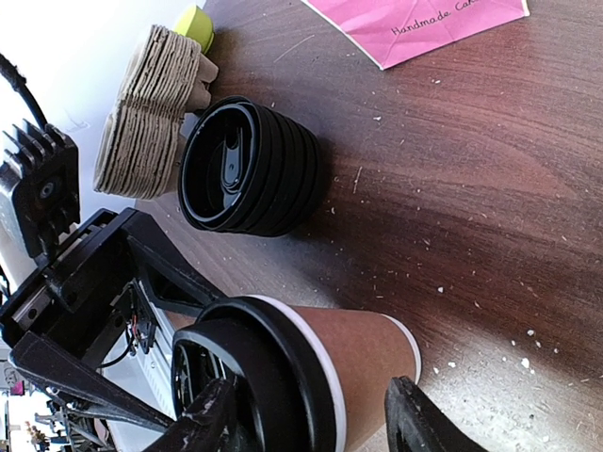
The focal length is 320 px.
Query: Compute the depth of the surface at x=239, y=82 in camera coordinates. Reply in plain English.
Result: The z-distance from the camera to the surface at x=239, y=82 is 34.0 centimeters.
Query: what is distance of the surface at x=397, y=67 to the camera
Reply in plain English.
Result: The camera is separated from the surface at x=397, y=67 by 19.6 centimeters.
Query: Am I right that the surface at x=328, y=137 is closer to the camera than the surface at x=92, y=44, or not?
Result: yes
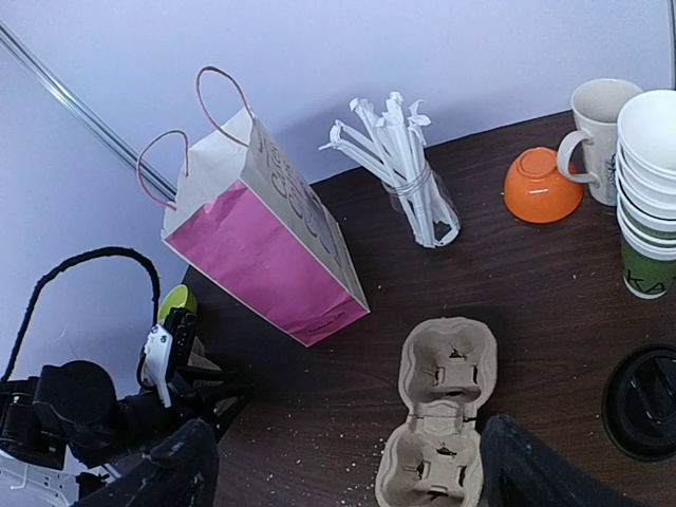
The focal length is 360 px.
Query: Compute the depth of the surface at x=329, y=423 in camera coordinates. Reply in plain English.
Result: The z-distance from the camera to the surface at x=329, y=423 is 42.3 centimeters.
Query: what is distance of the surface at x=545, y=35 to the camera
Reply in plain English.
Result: The camera is separated from the surface at x=545, y=35 by 41.9 centimeters.
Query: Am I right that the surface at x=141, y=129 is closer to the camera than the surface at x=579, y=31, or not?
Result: no
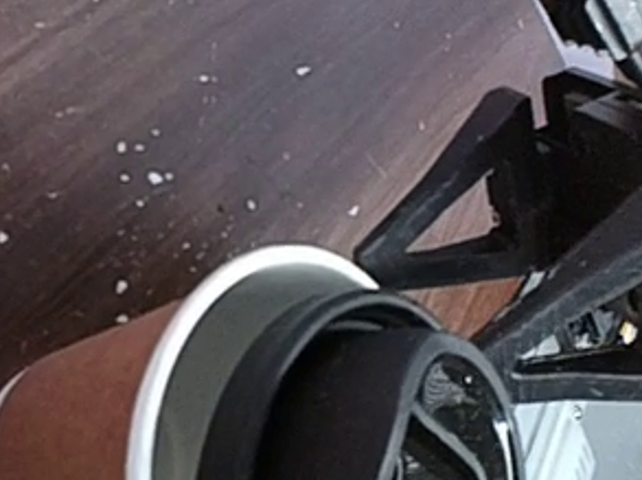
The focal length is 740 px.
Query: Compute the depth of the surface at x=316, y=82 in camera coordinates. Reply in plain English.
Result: The z-distance from the camera to the surface at x=316, y=82 is 32.0 centimeters.
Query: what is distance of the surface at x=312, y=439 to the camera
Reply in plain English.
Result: The camera is separated from the surface at x=312, y=439 by 11.3 centimeters.
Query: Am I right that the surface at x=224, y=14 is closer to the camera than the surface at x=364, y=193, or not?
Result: yes
